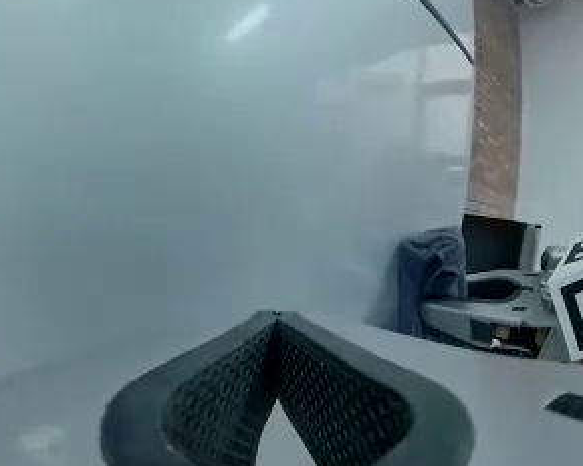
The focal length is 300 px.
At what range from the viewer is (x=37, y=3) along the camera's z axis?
0.09m

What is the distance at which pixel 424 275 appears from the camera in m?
0.28

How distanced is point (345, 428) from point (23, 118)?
0.17 metres

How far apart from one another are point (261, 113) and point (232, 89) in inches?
0.90

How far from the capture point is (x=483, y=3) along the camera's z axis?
5.312 ft

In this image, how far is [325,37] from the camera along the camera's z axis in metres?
0.18

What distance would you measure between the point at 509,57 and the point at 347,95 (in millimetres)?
2837

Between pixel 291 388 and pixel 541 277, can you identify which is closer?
pixel 291 388

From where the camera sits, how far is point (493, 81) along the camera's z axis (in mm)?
1783

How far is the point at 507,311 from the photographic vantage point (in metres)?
0.23

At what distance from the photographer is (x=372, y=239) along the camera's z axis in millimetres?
265

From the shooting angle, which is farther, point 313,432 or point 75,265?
point 75,265

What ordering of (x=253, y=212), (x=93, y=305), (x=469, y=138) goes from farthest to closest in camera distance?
(x=469, y=138) > (x=253, y=212) > (x=93, y=305)

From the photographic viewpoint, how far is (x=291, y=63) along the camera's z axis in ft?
0.57

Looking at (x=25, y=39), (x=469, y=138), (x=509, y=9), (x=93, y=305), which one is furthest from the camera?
(x=509, y=9)

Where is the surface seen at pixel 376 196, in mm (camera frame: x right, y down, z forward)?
(72, -29, 255)

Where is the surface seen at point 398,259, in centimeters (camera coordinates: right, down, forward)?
(10.5, 2.8, 29.9)

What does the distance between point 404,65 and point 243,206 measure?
0.20 m

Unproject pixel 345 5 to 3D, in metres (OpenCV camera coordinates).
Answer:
(0.044, -0.168, 0.187)

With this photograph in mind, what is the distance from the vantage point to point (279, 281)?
211 millimetres

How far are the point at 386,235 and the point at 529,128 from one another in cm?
297.2

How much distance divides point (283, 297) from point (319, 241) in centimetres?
4.8

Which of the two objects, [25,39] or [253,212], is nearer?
[25,39]
